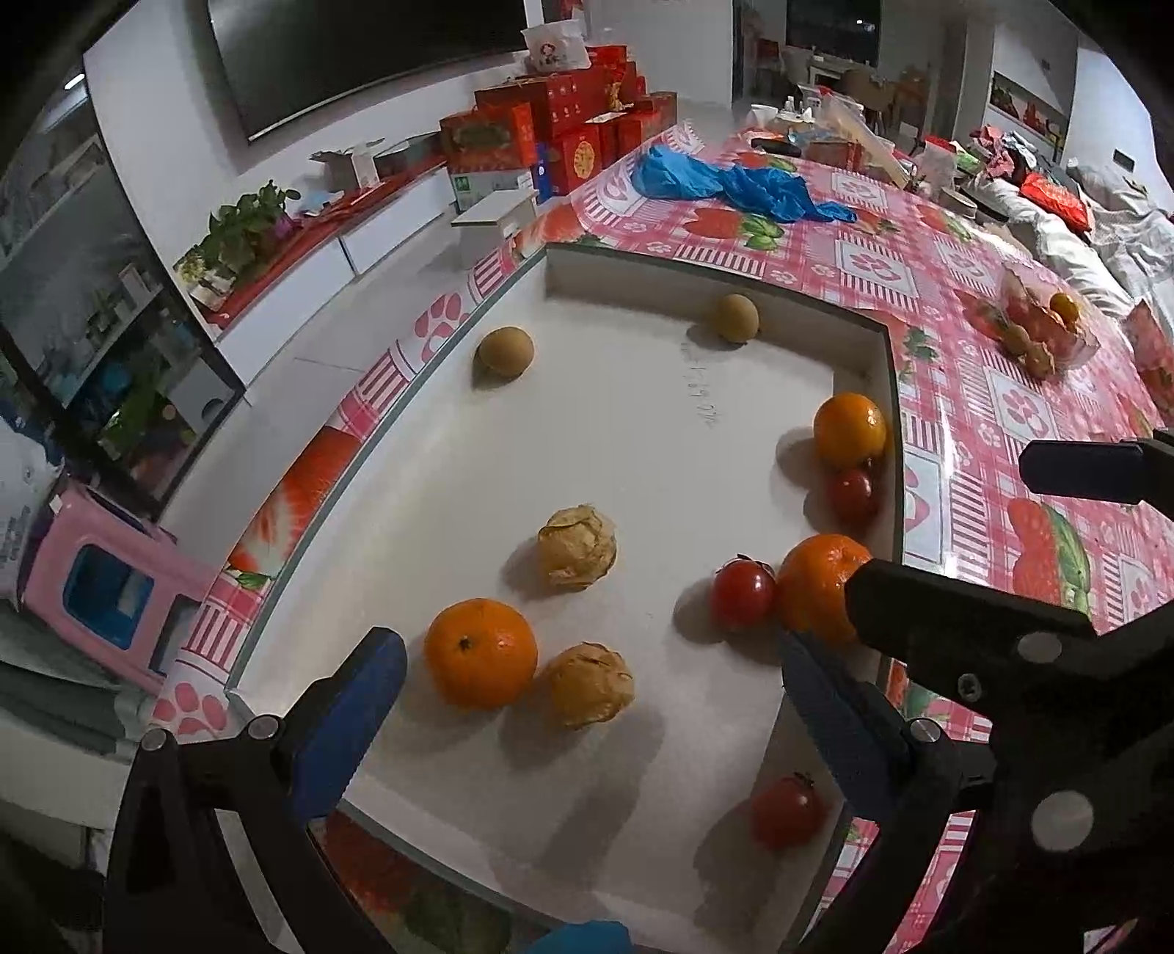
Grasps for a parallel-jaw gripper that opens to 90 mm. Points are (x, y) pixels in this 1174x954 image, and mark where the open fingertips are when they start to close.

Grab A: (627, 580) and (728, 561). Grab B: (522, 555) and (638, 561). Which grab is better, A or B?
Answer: B

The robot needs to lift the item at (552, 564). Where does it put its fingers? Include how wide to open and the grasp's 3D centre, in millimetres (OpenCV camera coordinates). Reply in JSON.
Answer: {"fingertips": [[515, 569], [643, 545]], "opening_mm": 49, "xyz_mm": [-4, 21, 170]}

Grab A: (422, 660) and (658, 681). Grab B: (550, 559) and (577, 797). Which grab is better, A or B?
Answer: A

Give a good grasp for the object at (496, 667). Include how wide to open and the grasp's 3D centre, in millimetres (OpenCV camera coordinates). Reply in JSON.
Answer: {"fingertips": [[497, 578], [557, 773]], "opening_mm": 75, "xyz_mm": [-23, 59, 147]}

